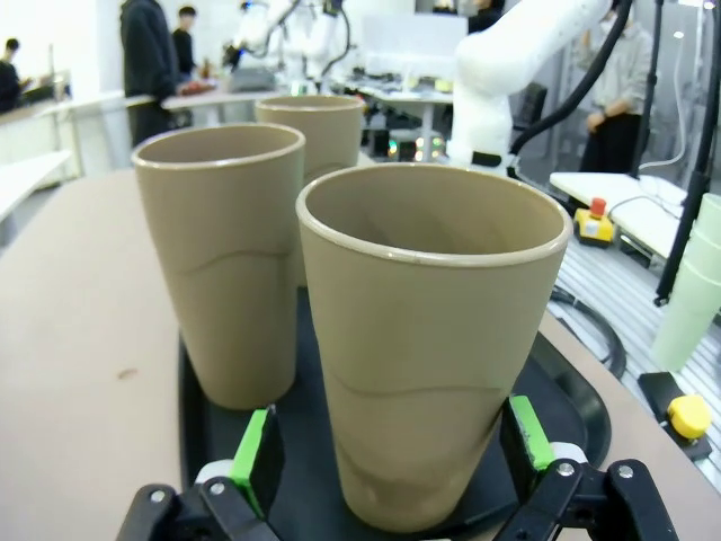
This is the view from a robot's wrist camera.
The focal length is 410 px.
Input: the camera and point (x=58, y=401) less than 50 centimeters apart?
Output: yes
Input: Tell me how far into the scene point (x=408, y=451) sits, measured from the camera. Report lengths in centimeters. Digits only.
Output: 13.1
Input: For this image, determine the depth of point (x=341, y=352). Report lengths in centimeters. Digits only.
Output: 11.9
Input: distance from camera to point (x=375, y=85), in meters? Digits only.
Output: 2.280
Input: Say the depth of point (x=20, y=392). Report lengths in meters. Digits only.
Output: 0.227
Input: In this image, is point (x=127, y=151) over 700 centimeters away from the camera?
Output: no
